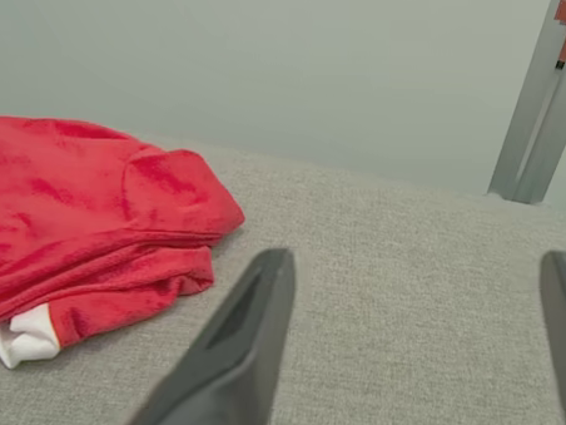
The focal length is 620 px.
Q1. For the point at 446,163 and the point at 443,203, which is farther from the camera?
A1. the point at 446,163

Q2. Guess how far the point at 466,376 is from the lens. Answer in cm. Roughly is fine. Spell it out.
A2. twenty-seven centimetres

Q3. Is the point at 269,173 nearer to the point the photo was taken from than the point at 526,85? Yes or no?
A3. yes

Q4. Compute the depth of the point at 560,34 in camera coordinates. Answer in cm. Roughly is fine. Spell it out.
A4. sixty-seven centimetres

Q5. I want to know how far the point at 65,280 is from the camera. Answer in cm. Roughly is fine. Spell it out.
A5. twenty-seven centimetres

